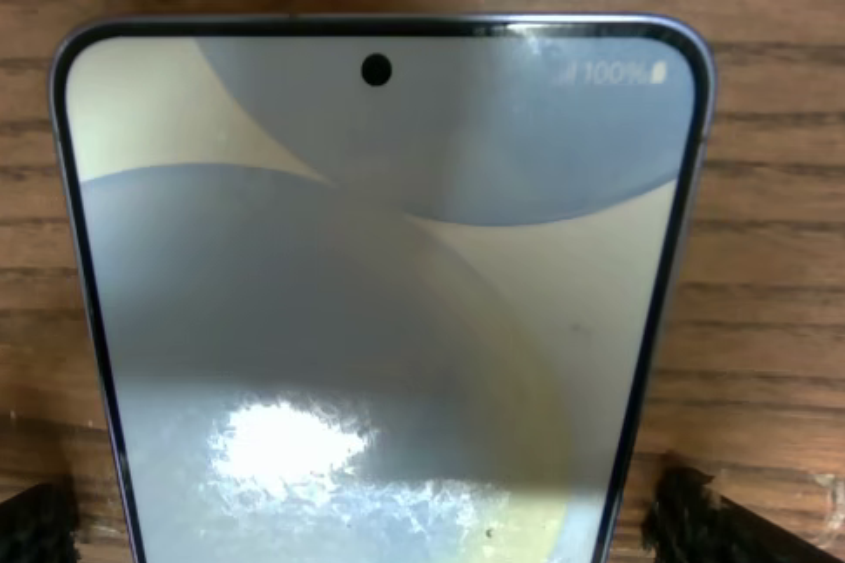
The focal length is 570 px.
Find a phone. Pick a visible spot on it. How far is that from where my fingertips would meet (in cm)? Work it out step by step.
Where the fingertips would meet: pixel (341, 515), depth: about 9.5 cm
Phone: pixel (382, 192), depth: about 7.1 cm
Forward = object depth - fingertip depth = 7.1 - 9.5 = -2.4 cm
Right of the fingertips: about 0.5 cm
Down from the fingertips: about -4.9 cm
Straight-line distance = sqrt(forward^2 + right^2 + down^2) = sqrt((-2.4)^2 + 0.5^2 + (-4.9)^2) = 5.5 cm
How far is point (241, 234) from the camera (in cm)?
7.4
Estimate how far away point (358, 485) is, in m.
0.089
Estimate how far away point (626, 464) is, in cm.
8.9
